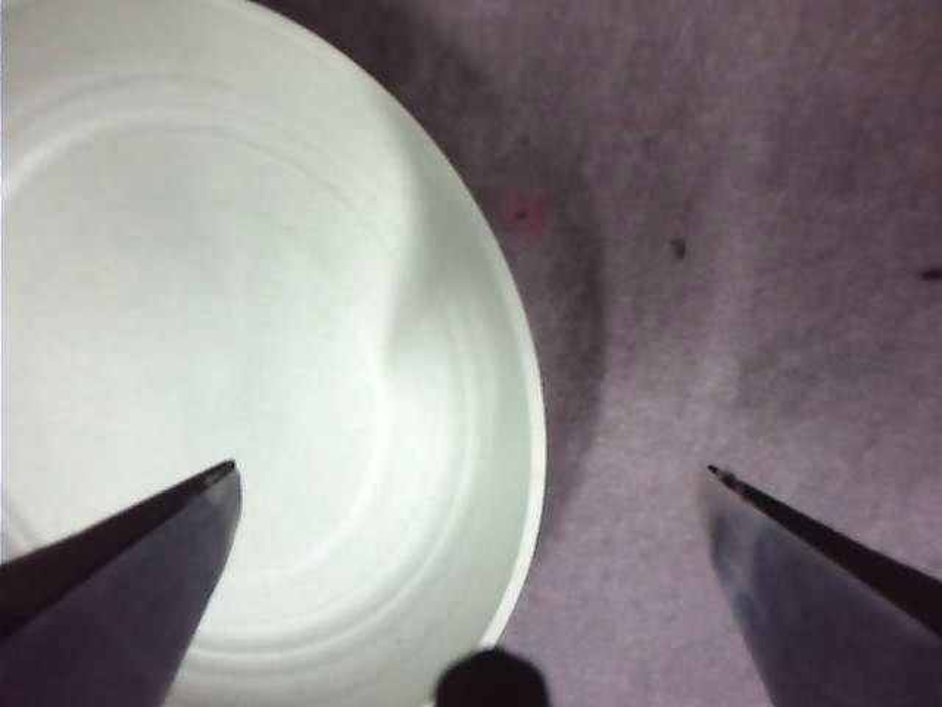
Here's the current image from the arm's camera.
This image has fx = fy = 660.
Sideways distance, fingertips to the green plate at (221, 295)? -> 6.9 centimetres left.
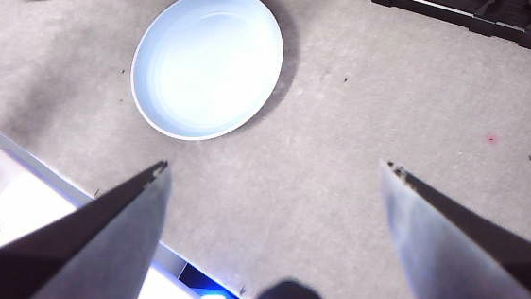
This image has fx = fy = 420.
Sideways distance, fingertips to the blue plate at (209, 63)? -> 9.3 centimetres left.
